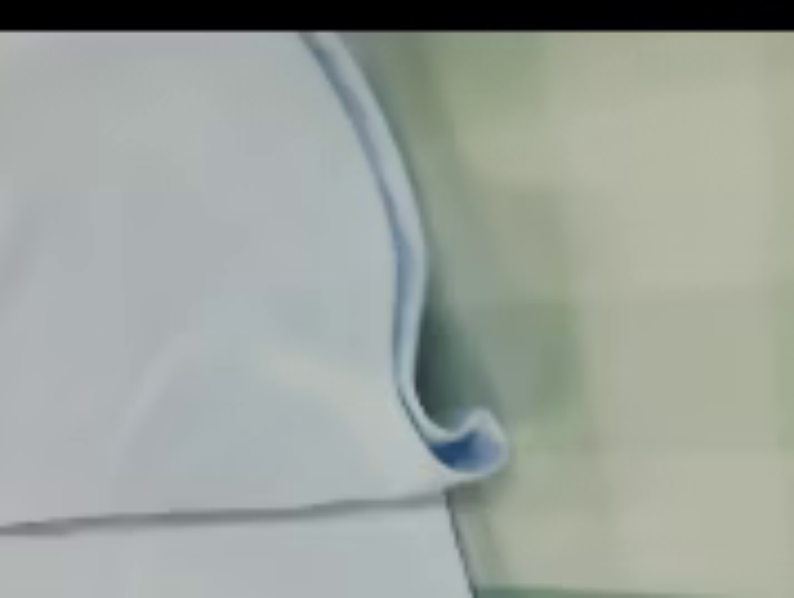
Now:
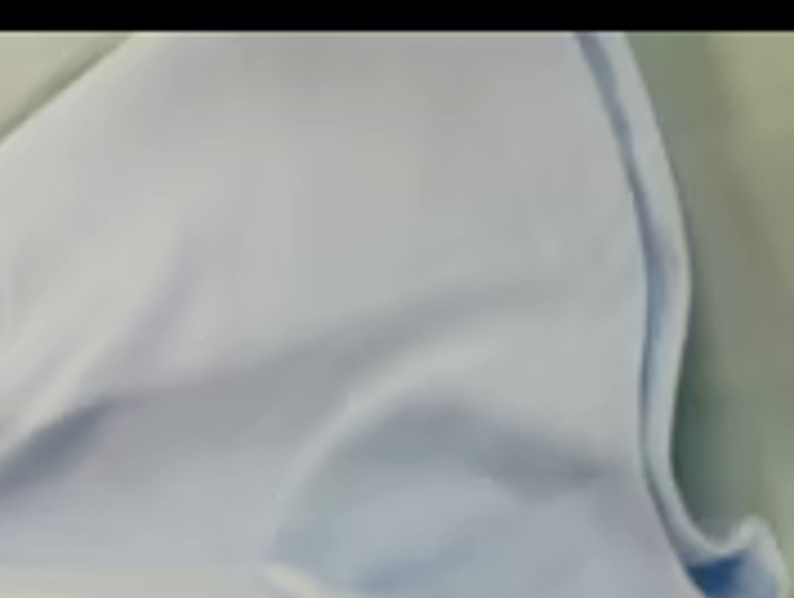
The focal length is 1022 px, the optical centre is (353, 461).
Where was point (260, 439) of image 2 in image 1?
[127, 354]
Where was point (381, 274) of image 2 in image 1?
[214, 220]
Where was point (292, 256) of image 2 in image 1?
[135, 205]
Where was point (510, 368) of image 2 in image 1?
[327, 292]
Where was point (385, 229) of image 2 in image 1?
[214, 183]
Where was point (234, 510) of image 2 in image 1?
[111, 413]
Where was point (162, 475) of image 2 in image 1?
[42, 389]
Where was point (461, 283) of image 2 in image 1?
[281, 226]
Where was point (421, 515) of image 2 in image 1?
[270, 406]
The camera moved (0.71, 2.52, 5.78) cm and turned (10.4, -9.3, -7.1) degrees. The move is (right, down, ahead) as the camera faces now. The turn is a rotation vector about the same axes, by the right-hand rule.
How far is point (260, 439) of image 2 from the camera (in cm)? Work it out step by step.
Same point in image 1: (127, 354)
Lens distortion: small
With the camera's turn undone = (127, 354) rotated by (-10.4, 9.3, 7.1) degrees = (300, 524)
Parallax in y = 524 − 439 = 85 px
Pixels from centre = 524 − 461 = 63 px
Depth = (focal length × move down − pixels from centre × move ahead) / parallax = (1022 × 2.52 − 63 × 5.78) / 85 = (2575.44 − 364.14) / 85 = 2211.3 / 85 = 26.0 cm
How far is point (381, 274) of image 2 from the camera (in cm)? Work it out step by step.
Same point in image 1: (214, 220)
Lens distortion: small
With the camera's turn undone = (214, 220) rotated by (-10.4, 9.3, 7.1) degrees = (401, 406)
Parallax in y = 406 − 274 = 132 px
Pixels from centre = 406 − 461 = -55 px
Depth = (focal length × move down − pixels from centre × move ahead) / parallax = (1022 × 2.52 − (-55) × 5.78) / 132 = (2575.44 − (-317.9)) / 132 = 2893.34 / 132 = 21.9 cm
